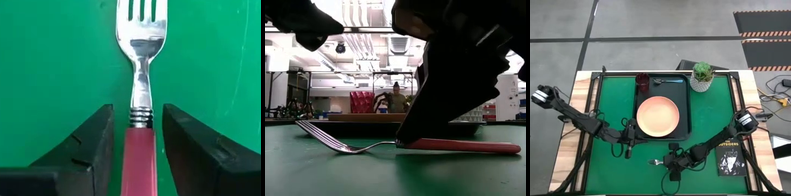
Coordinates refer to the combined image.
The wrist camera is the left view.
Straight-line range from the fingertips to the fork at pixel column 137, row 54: 31 mm.
